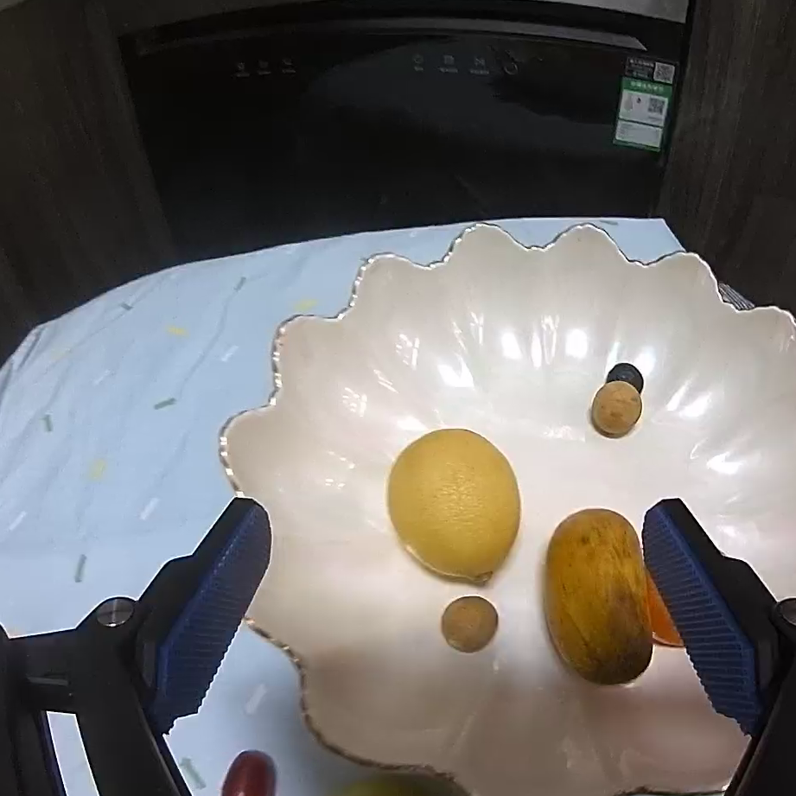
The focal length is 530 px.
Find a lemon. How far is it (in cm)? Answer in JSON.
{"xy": [450, 489], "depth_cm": 19.4}
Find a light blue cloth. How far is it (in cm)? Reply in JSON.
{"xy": [90, 474], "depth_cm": 24.7}
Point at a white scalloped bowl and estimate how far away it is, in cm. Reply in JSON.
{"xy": [498, 340], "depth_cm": 29.1}
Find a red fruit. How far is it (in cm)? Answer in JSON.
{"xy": [248, 789], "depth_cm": 14.3}
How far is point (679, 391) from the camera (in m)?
0.274
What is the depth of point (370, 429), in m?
0.255
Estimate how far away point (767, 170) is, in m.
0.407
